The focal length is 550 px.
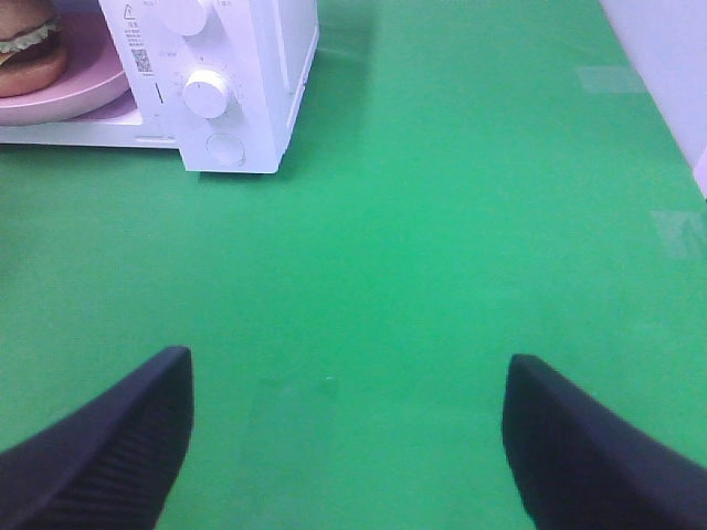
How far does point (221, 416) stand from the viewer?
379mm

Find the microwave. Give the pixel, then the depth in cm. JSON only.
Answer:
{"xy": [244, 77], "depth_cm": 45.6}

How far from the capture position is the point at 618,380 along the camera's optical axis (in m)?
0.387

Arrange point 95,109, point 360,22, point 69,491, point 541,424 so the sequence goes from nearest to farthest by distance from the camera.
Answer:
point 69,491
point 541,424
point 95,109
point 360,22

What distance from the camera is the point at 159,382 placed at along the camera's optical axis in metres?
0.099

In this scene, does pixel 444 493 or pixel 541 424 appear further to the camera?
pixel 444 493

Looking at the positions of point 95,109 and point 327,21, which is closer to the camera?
point 95,109

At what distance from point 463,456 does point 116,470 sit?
0.307 meters

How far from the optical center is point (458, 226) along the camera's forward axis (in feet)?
1.606

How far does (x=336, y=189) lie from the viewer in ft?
1.734

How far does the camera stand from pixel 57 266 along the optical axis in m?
0.473

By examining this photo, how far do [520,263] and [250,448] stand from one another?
257 millimetres

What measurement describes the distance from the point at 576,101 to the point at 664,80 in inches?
3.59

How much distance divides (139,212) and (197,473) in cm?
25.7

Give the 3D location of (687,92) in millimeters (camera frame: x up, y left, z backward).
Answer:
(152, -331, -553)

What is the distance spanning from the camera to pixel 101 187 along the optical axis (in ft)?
1.777

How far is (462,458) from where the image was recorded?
35.3cm

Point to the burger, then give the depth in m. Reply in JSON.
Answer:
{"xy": [28, 50], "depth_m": 0.493}

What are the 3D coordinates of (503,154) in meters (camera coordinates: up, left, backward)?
(0.092, -0.149, -0.555)
